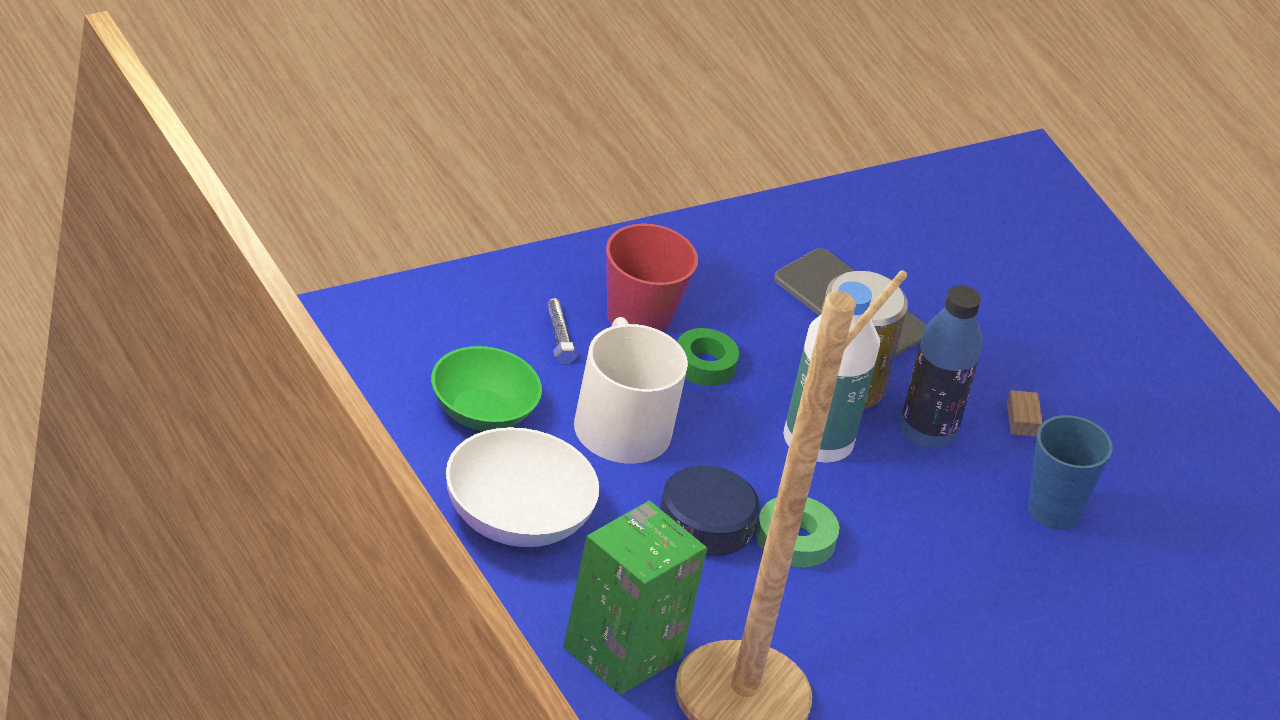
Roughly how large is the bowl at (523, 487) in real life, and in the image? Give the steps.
Actual size: about 13.1 cm
Edges: (447, 487), (598, 487)
Size in pixels = 598 - 447 = 151 px
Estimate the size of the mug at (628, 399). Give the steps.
Actual size: about 12.3 cm
Edges: (615, 461), (645, 326)
Size in pixels = sqrt((645 - 615)^2 + (461 - 326)^2) = 138 px
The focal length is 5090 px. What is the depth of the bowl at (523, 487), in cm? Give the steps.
Depth = focal length * actual size / size in pixels = 5090 * 13.1 / 151 = 441.6 cm
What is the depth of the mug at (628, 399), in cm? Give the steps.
Depth = focal length * actual size / size in pixels = 5090 * 12.3 / 138 = 453.7 cm
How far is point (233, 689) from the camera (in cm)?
427.6
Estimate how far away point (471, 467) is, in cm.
443.1
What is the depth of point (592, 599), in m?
4.254
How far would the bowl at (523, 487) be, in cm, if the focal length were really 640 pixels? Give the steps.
Depth = focal length * actual size / size in pixels = 640 * 13.1 / 151 = 55.5 cm
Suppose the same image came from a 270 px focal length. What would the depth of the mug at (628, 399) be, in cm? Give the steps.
Depth = focal length * actual size / size in pixels = 270 * 12.3 / 138 = 24.1 cm
